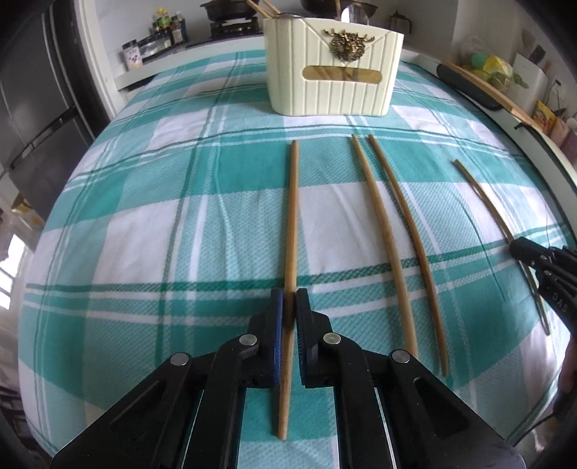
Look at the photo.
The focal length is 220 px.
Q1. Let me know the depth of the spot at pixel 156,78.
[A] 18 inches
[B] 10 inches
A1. [A] 18 inches

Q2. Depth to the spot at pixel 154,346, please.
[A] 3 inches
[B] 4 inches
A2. [B] 4 inches

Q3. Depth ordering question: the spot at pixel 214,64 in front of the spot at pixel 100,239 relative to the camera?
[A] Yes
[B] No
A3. [B] No

